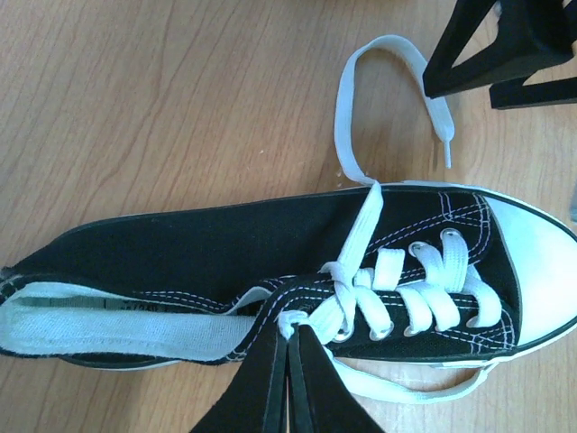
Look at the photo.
If the toe cap at column 542, row 250 tows the shoe at column 419, row 272 behind it, which way is the pair heading in the image, right or left? right
In a 1x2 grid whose cells are indexed by decreasing x, which cell contains the toe cap at column 542, row 250, column 0 or column 1? column 0
To set a sponge in the opposite half of the image from the shoe at column 419, row 272, should the robot put it in the right or left half? left
